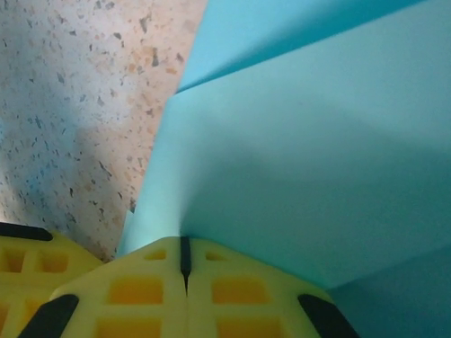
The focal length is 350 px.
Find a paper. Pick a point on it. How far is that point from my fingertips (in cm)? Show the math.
Where the fingertips would meet: pixel (187, 256), depth ~ 9.3 cm
Paper: pixel (318, 160), depth ~ 6.5 cm
Ahead = object depth - fingertip depth = 6.5 - 9.3 = -2.8 cm
Right of the fingertips ~ 2.4 cm
Down from the fingertips ~ -2.8 cm
Distance = sqrt(ahead**2 + right**2 + down**2) = sqrt((-2.8)**2 + 2.4**2 + (-2.8)**2) = 4.6 cm
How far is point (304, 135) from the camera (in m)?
0.07
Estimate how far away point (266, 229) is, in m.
0.08
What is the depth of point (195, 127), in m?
0.08
